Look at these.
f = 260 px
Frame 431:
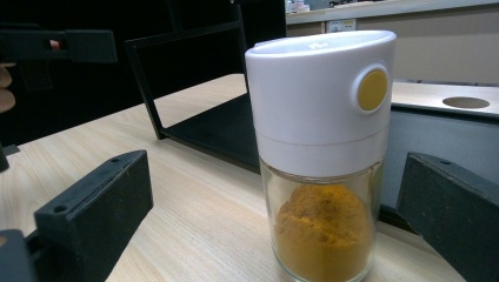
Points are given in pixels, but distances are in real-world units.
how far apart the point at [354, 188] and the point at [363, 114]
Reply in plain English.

That's roughly 3.6 centimeters.

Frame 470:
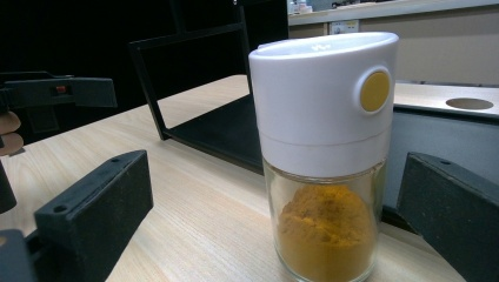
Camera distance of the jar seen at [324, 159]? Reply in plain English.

Roughly 10.5 centimeters.

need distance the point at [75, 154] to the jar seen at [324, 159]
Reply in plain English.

I get 40.9 centimeters.

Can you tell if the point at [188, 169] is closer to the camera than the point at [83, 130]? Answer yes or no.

Yes.

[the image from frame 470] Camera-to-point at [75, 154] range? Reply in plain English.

Approximately 38.8 centimeters.

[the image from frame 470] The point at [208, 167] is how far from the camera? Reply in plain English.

Depth: 29.9 centimeters.

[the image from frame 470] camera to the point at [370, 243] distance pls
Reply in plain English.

Roughly 13.7 centimeters from the viewpoint.

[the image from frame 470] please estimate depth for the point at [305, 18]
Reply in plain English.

About 158.2 centimeters.

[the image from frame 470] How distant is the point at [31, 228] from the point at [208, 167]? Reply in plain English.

Straight line: 17.9 centimeters.

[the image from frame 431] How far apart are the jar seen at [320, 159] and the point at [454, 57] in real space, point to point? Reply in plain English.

About 161.9 centimeters.

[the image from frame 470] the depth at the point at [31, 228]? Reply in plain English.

Somewhere near 24.3 centimeters.

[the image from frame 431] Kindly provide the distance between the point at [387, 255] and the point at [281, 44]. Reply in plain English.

About 14.7 centimeters, straight-line.

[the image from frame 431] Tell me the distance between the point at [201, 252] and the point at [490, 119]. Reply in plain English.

Roughly 34.1 centimeters.

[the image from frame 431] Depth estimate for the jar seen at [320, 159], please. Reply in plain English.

It's about 10.4 centimeters away.

